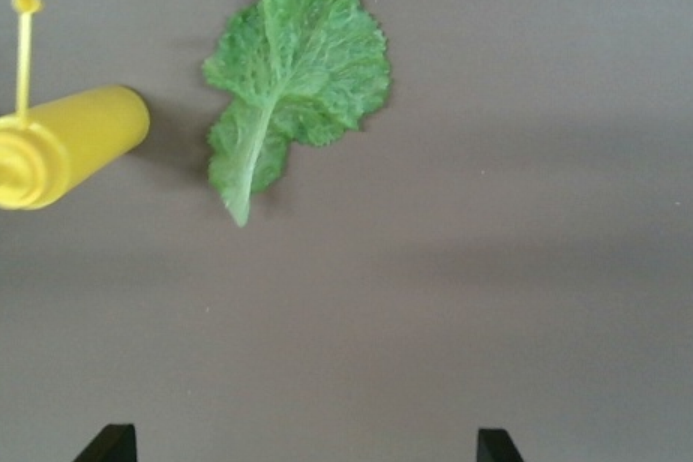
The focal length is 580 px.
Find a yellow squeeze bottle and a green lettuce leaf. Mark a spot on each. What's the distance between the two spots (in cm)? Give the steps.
Yellow squeeze bottle: at (27, 156), depth ≈ 27.6 cm
Green lettuce leaf: at (302, 62), depth ≈ 38.9 cm
Difference in the image plane ≈ 14.5 cm
Depth difference = 38.9 − 27.6 = 11.3 cm
Distance = √(difference in the image plane² + depth difference²) = √(14.5² + 11.3²) = 18.4 cm
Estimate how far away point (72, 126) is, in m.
0.312
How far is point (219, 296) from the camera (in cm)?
47.0
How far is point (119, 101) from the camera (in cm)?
37.9
